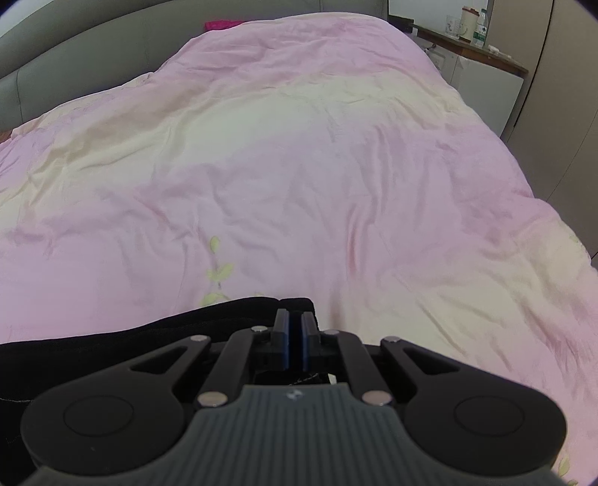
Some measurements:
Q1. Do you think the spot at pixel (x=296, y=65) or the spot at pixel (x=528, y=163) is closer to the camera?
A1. spot at pixel (x=296, y=65)

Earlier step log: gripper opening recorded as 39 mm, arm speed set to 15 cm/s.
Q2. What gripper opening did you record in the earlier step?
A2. The gripper opening I recorded was 39 mm.

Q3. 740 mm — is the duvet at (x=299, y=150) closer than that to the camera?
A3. Yes

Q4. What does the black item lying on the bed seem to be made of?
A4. It seems to be made of soft fabric.

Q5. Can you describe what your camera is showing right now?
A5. I see a bed with a pastel cover and a padded headboard, a black item lying on it near my gripper, and a small bedside unit with a few things on top.

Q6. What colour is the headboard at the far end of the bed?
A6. The headboard is grey.

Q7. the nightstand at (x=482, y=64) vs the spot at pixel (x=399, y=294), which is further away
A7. nightstand at (x=482, y=64)

